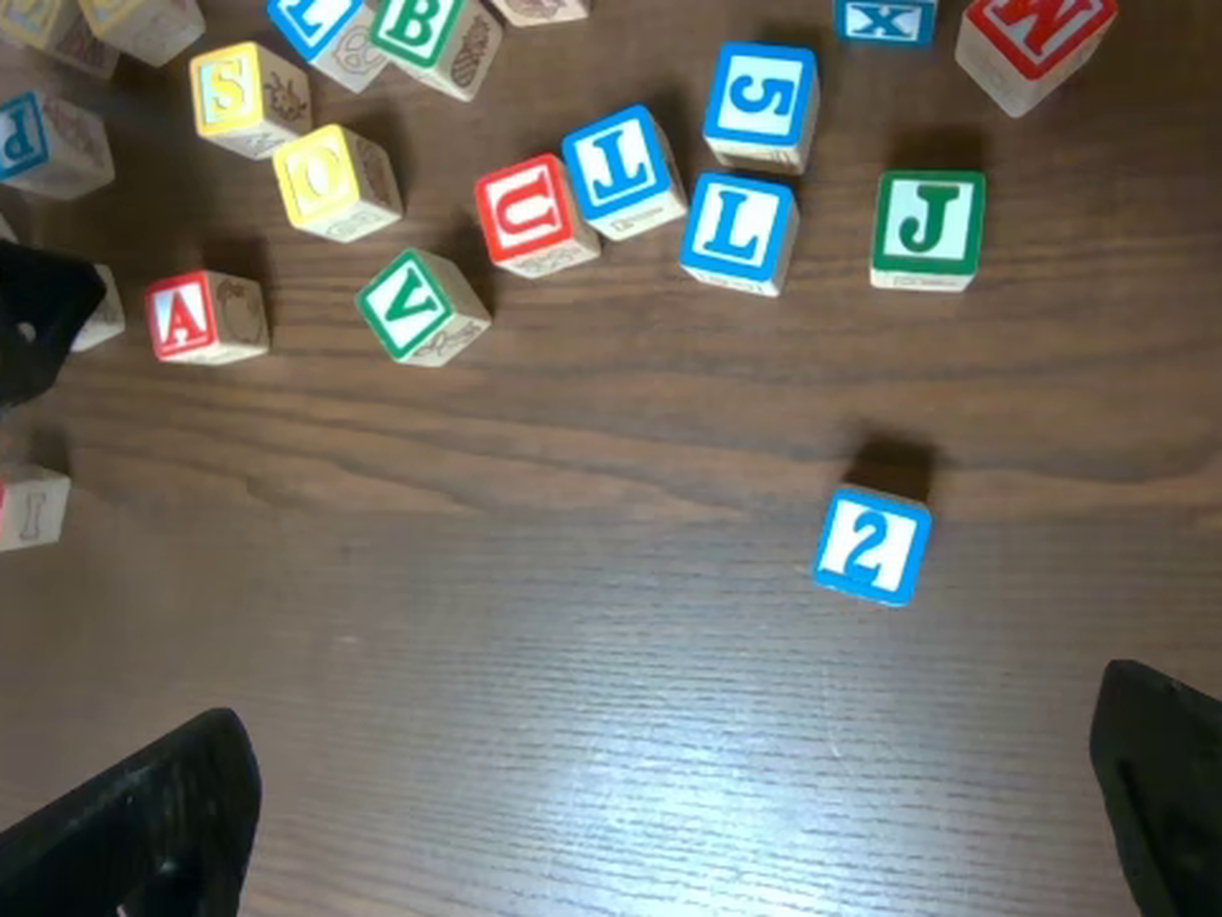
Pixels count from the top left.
The yellow block near (227,75) sits toward which compass direction, west or east, if this photo was taken with the camera level and looking north?
[A] west
[B] east
Answer:
A
To get rid of the yellow cube near (334,169) with a single half-width crop, which side should I cut away, right or left?
[A] left
[B] right
Answer:
A
